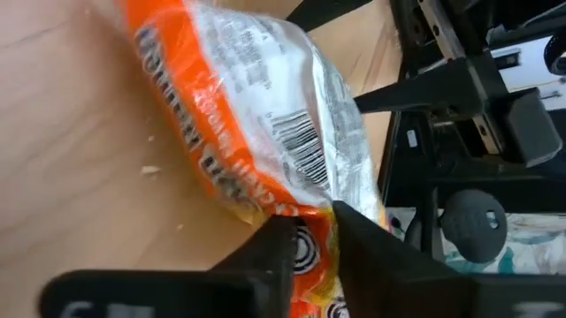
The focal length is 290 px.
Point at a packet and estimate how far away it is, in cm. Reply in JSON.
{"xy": [262, 111], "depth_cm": 10.4}
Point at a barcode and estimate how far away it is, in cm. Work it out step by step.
Position in the image: (294, 126)
Opposite edges: (289, 115), (315, 184)
Span in the image = sqrt((315 - 289)**2 + (184 - 115)**2) = 74 px
Physical span ~ 2.8 cm
Depth = focal length * physical span / span in the image = 290 * 2.8 / 74 = 11.0 cm
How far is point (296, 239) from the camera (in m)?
0.09
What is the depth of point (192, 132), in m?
0.10
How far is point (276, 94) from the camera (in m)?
0.11
